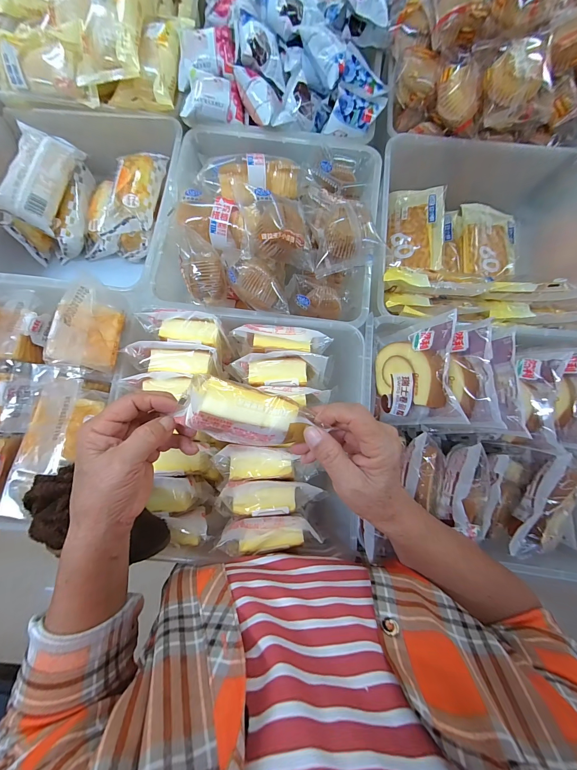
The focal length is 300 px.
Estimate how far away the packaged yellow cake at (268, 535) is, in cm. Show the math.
Edge pixels: (215, 548), (319, 537)
Real size ≈ 11.1 cm
Size in pixels = √((319 - 215)² + (548 - 537)²) = 105 px
Distance from the camera = focal length × real size / size in pixels = 300 × 11.1 / 105 = 31.7 cm
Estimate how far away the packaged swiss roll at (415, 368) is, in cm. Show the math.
Edge pixels: (446, 313), (446, 425)
Real size ≈ 13.5 cm
Size in pixels = 425 - 313 = 112 px
Distance from the camera = focal length × real size / size in pixels = 300 × 13.5 / 112 = 36.2 cm
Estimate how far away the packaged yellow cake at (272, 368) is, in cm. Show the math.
Edge pixels: (228, 366), (330, 372)
Real size ≈ 12.4 cm
Size in pixels = √((330 - 228)² + (372 - 366)²) = 102 px
Distance from the camera = focal length × real size / size in pixels = 300 × 12.4 / 102 = 36.5 cm
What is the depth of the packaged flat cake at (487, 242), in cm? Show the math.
Edge pixels: (487, 206), (487, 280)
Real size ≈ 11.8 cm
Size in pixels = 280 - 206 = 74 px
Distance from the camera = focal length × real size / size in pixels = 300 × 11.8 / 74 = 47.8 cm
